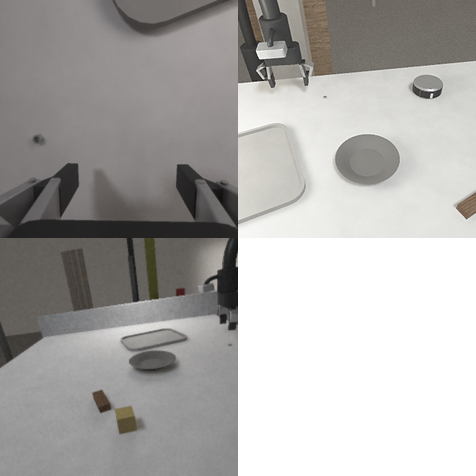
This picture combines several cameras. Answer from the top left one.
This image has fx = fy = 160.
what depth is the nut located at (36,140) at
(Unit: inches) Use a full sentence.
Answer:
Measured from the camera, the nut located at (36,140) is 7.0 inches away.
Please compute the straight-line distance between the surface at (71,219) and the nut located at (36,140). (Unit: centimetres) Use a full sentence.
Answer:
As the crow flies, the surface at (71,219) to the nut located at (36,140) is 10.5 centimetres.
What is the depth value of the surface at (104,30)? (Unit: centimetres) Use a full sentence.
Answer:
The camera is separated from the surface at (104,30) by 15.8 centimetres.
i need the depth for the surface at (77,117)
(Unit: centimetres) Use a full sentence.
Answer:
From the lens, the surface at (77,117) is about 17.3 centimetres away.
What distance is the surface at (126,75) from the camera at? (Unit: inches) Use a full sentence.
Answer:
The camera sees the surface at (126,75) at a depth of 6.4 inches.
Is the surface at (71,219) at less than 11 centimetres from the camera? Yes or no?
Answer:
no
